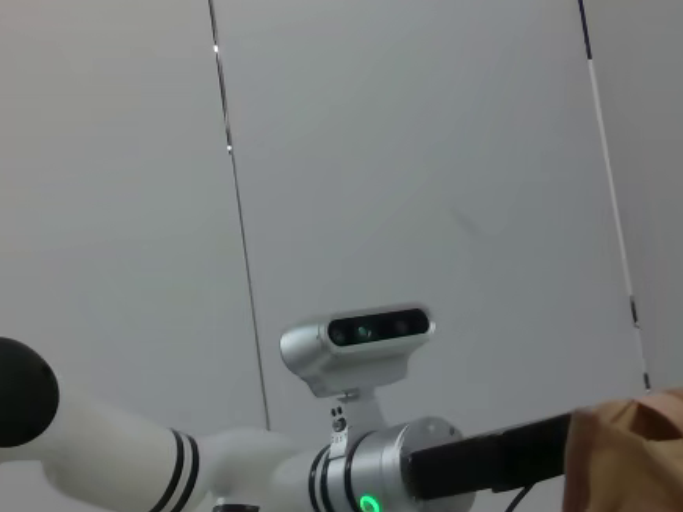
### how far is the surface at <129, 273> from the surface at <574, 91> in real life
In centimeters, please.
51 cm

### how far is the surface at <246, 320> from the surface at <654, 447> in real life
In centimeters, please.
62 cm

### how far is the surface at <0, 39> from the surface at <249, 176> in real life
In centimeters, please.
27 cm

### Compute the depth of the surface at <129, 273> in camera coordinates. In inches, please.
36 in

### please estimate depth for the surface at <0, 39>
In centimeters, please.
92 cm

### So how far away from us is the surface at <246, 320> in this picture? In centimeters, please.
93 cm

